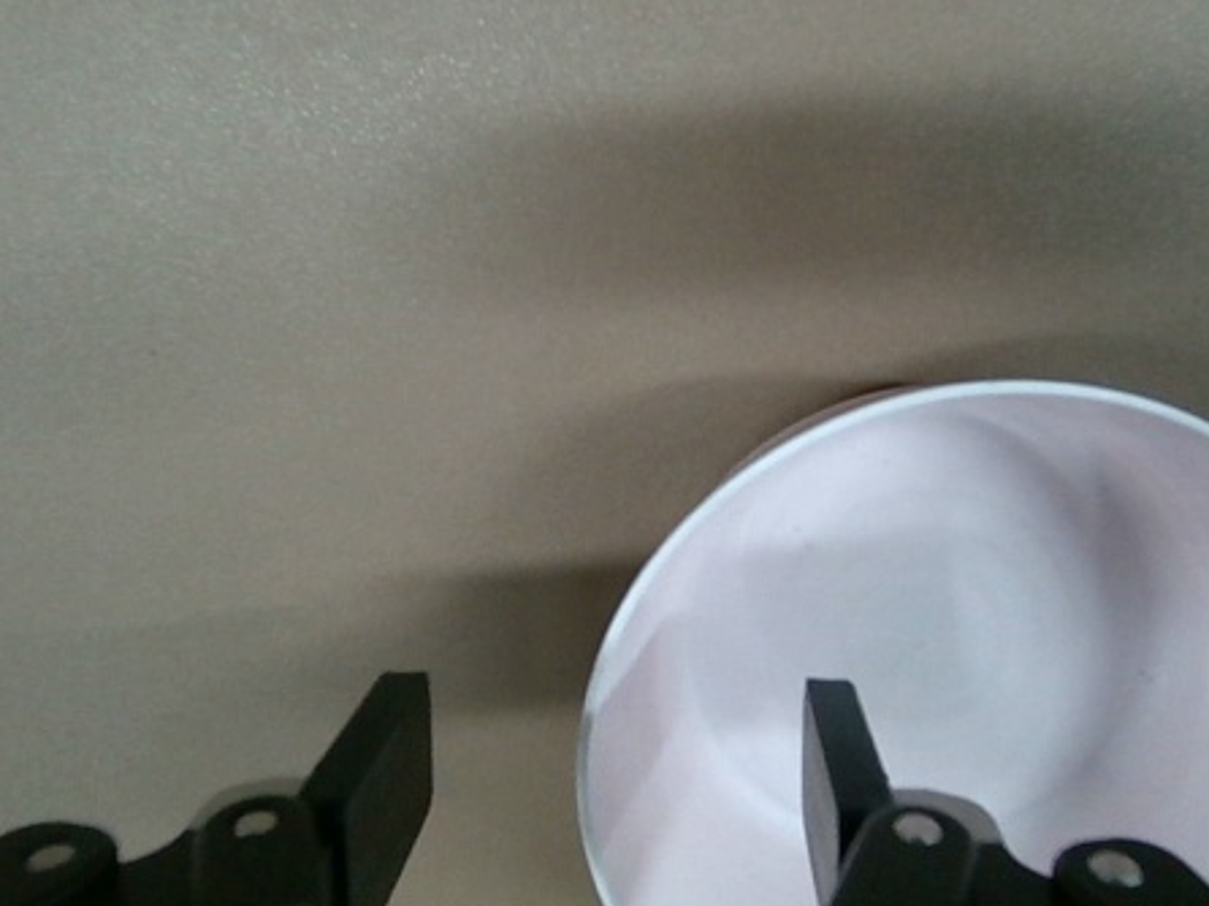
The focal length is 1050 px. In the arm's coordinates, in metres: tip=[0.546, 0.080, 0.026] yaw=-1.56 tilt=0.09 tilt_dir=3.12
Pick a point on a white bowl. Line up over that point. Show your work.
White bowl: pixel (1096, 625)
Spot straight below the gripper: (614, 769)
Gap right in the image ≈ 0.083 m
Gap up in the image ≈ 0.012 m
Image right, in the arm's axes = (cos(yaw), sin(yaw)) = (cos(-1.56), sin(-1.56)) = (0.011, -1.000)
Image up, in the arm's axes = (-sin(yaw), cos(yaw)) = (1.000, 0.011)
Move = gap right · image right + gap up · image up = 0.083 · (0.011, -1.000) + 0.012 · (1.000, 0.011) = (0.013, -0.083) m
Goal = tip + move = (0.546, 0.080) + (0.013, -0.083) = (0.559, -0.003) m
Distance to move = √(0.013² + (-0.083)²) = 0.084 m
Lined up before moving (within 0.02 m)? 0.084 ≥ 0.02, so no
